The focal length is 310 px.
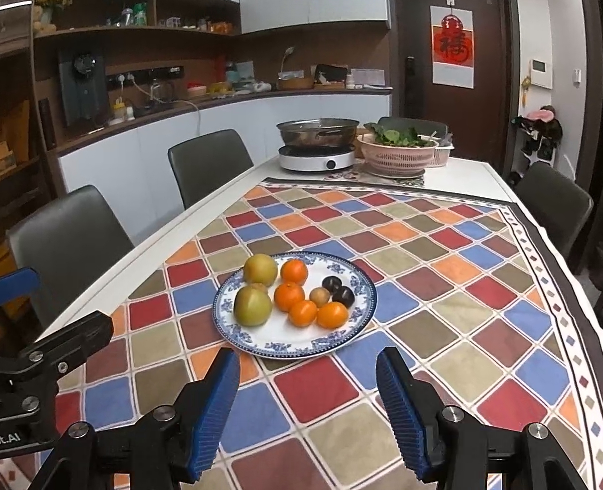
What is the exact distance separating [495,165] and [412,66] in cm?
102.5

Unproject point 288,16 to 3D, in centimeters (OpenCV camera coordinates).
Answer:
(-9.5, -154.4, 166.0)

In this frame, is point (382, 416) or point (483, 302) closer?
point (382, 416)

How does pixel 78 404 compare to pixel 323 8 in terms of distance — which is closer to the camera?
pixel 78 404

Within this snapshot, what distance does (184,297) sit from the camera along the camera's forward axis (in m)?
0.440

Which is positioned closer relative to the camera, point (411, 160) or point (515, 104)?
point (411, 160)

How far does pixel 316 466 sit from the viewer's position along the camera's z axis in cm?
21.6

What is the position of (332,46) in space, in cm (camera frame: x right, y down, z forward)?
(21.5, -148.1, 194.5)

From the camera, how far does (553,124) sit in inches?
56.90

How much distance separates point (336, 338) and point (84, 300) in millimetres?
439

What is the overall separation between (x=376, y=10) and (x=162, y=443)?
7.065ft

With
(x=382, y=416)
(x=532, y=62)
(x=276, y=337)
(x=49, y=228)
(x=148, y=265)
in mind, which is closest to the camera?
(x=382, y=416)

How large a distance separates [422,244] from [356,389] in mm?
326

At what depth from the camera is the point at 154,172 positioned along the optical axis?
47.68 inches

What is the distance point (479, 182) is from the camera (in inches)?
33.21

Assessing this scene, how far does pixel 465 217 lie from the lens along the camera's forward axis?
2.053 ft

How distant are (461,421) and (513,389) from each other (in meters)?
0.284

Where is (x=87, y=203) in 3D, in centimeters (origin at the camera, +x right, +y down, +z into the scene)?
(-67.1, -14.5, 80.1)

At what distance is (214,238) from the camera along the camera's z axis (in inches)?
23.69

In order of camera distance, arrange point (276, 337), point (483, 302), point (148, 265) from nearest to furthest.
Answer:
1. point (276, 337)
2. point (483, 302)
3. point (148, 265)

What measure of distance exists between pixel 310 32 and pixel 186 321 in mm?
2301

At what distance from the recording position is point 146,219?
3.950 feet

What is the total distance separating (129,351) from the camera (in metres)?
0.344
